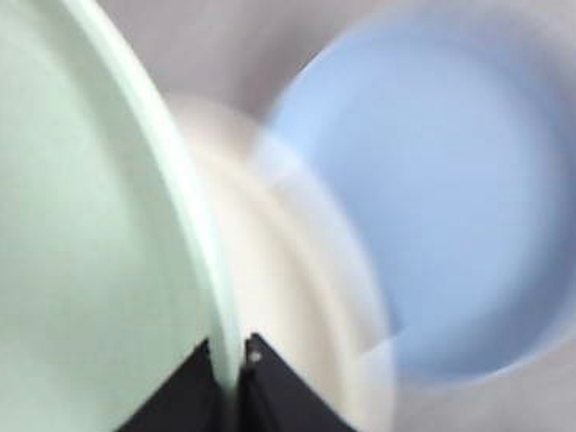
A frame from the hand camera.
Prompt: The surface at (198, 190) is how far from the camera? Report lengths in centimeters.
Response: 11.2 cm.

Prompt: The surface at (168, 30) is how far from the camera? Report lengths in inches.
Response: 19.3 in.

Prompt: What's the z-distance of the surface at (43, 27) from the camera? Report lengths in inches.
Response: 5.2 in.

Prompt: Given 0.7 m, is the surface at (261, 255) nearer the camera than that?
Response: Yes.

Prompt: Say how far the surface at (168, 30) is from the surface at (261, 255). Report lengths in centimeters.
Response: 25.2 cm.

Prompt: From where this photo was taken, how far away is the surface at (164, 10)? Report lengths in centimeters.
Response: 49.5 cm.

